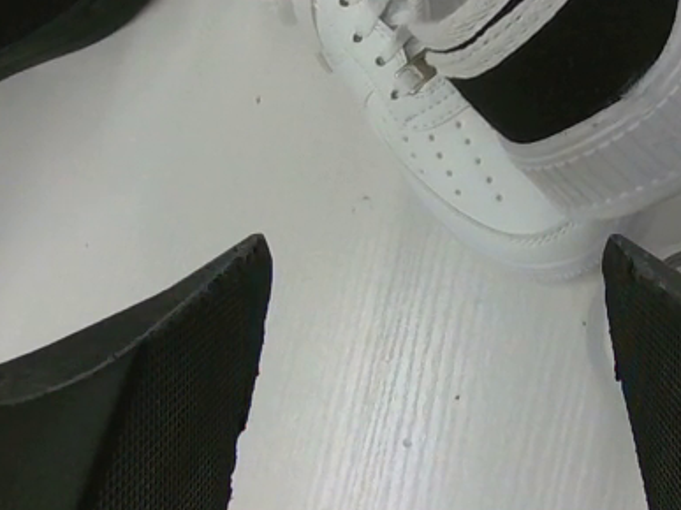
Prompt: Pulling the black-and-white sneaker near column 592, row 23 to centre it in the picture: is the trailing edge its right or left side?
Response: right

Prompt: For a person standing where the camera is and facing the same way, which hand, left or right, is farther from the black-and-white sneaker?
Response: left

